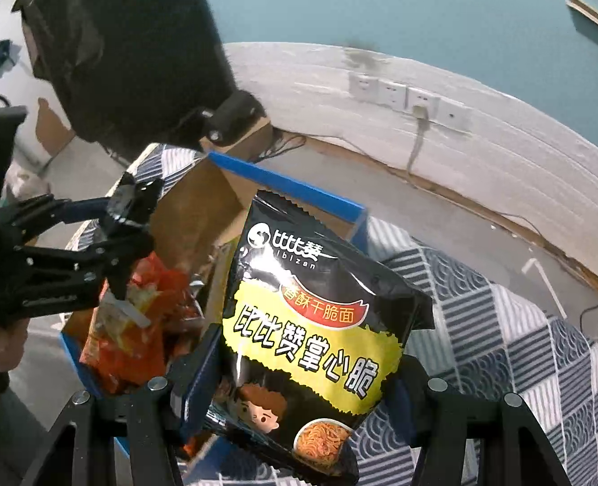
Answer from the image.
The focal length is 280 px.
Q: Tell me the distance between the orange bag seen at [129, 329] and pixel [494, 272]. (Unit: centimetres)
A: 85.1 cm
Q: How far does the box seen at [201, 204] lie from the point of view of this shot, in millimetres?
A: 359 mm
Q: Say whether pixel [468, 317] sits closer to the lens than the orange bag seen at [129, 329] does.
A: no
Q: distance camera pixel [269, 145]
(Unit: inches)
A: 41.6 in
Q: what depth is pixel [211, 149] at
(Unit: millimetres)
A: 957 mm
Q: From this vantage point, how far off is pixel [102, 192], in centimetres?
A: 118.5 cm
